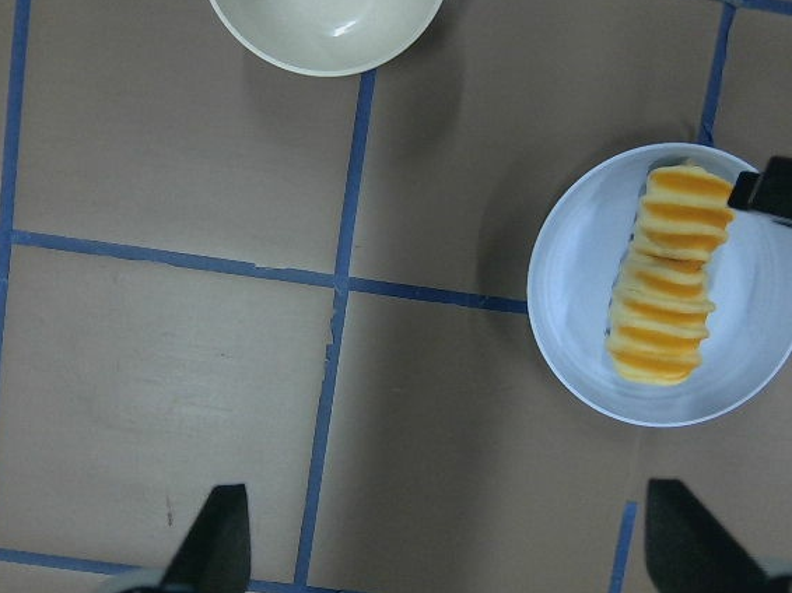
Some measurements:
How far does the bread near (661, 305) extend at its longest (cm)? The overall length of the bread near (661, 305) works out to 15.1 centimetres.
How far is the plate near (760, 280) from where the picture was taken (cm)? The depth at the plate near (760, 280) is 47.4 centimetres.
